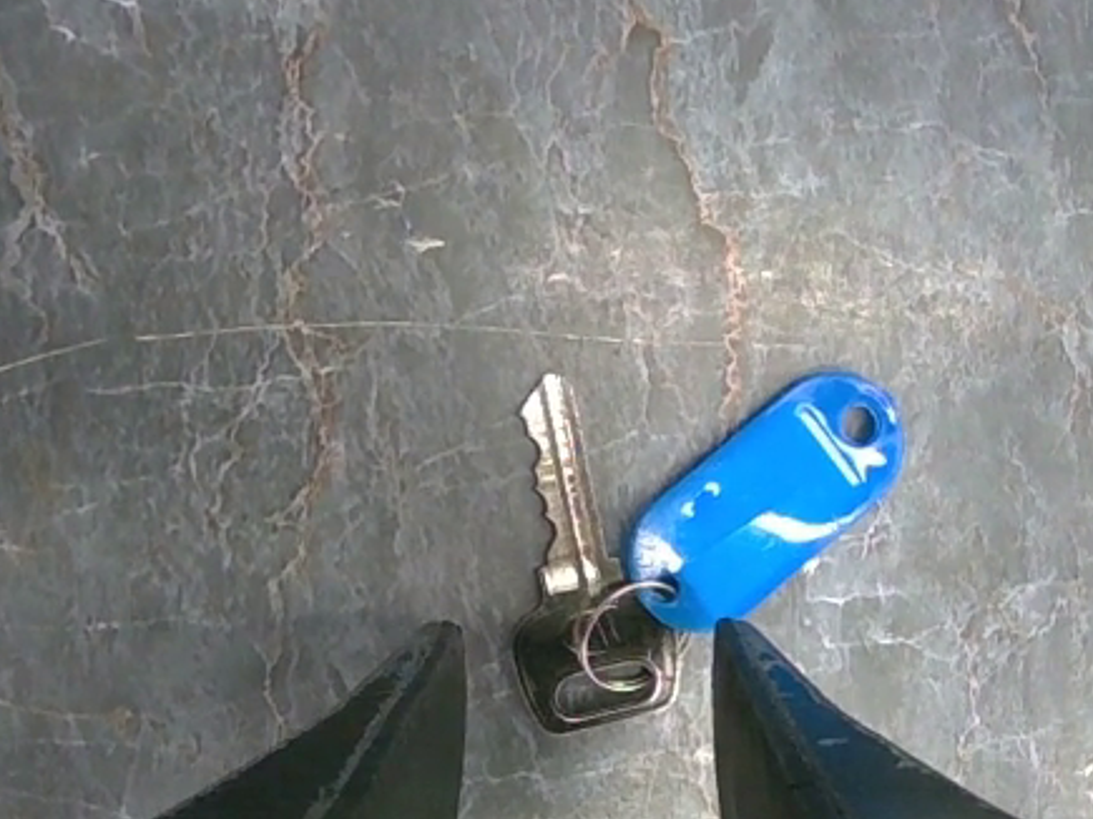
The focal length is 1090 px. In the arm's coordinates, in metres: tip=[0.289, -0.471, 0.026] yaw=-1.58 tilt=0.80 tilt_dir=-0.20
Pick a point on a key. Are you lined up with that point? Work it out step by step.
Key: pixel (564, 506)
Going straight down, the gripper lands at: (566, 622)
Offset right in the image: about 0.000 m
Offset up in the image: about 0.017 m
Image right, in the arm's axes = (cos(yaw), sin(yaw)) = (cos(-1.58), sin(-1.58)) = (-0.009, -1.000)
Image up, in the arm's axes = (-sin(yaw), cos(yaw)) = (1.000, -0.009)
Move = offset right * image right + offset up * image up = 0.000 * (-0.009, -1.000) + 0.017 * (1.000, -0.009) = (0.017, 0.000) m
Target = tip + move = (0.289, -0.471) + (0.017, 0.000) = (0.306, -0.471) m
Distance to move = sqrt(0.017^2 + 0.000^2) = 0.017 m
Lined up (within 0.02 m)? 0.017 < 0.02, so yes
